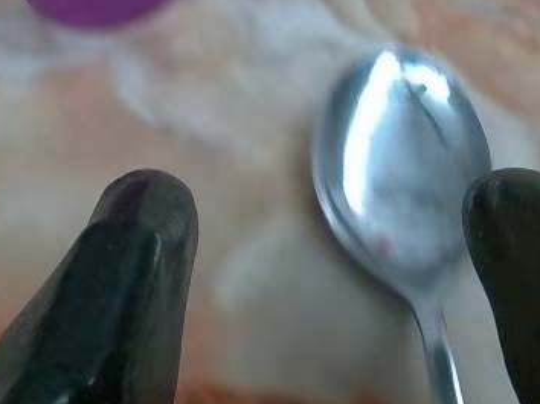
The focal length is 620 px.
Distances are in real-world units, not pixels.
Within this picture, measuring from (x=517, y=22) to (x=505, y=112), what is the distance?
3.8 centimetres

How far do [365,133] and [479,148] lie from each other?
2.7cm

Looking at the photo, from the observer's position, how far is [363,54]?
17.8cm

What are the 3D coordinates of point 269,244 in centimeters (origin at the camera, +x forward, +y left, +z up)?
(14.1, 0.0, -1.0)

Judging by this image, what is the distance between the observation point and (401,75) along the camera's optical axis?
0.150 m

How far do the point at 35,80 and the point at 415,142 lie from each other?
0.375 ft

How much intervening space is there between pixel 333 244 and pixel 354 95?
37 millimetres

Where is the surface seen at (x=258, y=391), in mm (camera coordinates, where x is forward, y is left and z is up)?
(121, 2, -38)

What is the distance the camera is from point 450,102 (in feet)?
0.486

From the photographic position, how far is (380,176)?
13.7cm

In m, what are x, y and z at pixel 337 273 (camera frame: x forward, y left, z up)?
(0.135, -0.015, -0.016)

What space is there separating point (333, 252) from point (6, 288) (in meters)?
0.076

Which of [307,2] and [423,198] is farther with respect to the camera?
[307,2]

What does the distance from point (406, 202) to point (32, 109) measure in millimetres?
110

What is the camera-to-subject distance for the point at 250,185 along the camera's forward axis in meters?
0.152

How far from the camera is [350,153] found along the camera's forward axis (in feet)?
0.462

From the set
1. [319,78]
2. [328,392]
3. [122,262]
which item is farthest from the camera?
[319,78]

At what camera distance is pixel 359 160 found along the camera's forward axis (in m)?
0.139

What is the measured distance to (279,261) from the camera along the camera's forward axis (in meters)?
0.138

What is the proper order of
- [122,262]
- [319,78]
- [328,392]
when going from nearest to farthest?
[122,262] < [328,392] < [319,78]

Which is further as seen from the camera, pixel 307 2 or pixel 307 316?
pixel 307 2

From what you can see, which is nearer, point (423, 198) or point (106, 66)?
point (423, 198)

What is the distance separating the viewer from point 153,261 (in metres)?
0.069
